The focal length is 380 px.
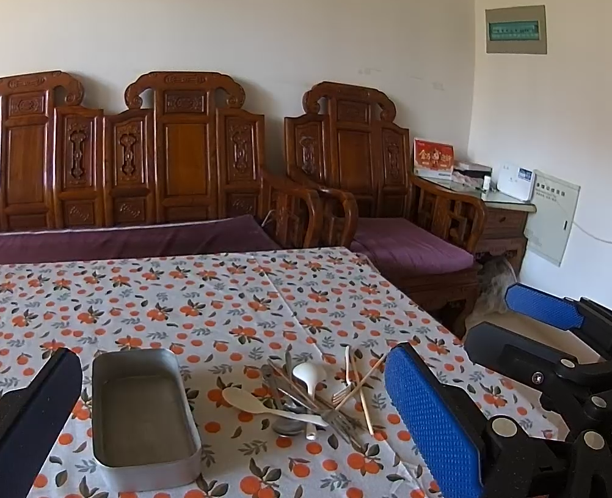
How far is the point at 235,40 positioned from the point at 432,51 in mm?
1149

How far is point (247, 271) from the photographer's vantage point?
0.91m

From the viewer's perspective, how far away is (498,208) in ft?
5.49

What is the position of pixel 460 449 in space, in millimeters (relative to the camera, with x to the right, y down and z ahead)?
(39, 47, 76)

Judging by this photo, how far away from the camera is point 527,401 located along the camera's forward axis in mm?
549

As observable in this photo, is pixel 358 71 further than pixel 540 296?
Yes

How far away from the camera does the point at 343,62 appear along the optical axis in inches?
67.59

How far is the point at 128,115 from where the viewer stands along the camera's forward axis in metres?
1.38

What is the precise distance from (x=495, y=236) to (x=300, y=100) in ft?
3.82

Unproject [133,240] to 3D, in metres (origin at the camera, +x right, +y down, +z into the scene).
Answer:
(-0.627, -0.032, 1.271)

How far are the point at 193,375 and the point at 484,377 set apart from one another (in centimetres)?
50.9

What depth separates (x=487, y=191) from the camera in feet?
6.20

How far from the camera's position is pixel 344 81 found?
5.753 feet

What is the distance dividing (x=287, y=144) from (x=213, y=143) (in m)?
0.34

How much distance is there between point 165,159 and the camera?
1.47 m

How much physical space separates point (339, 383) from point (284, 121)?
53.42 inches

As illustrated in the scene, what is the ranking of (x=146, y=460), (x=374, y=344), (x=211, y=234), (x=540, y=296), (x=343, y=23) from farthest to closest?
(x=343, y=23) > (x=211, y=234) > (x=374, y=344) > (x=146, y=460) > (x=540, y=296)

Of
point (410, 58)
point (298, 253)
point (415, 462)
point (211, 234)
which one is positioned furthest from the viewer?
point (410, 58)

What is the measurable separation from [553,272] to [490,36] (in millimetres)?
1407

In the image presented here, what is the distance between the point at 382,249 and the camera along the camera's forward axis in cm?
137.8

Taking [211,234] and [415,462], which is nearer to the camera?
[415,462]

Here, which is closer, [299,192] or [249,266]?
[249,266]

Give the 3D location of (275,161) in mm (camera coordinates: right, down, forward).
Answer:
(-137, -412, 1750)
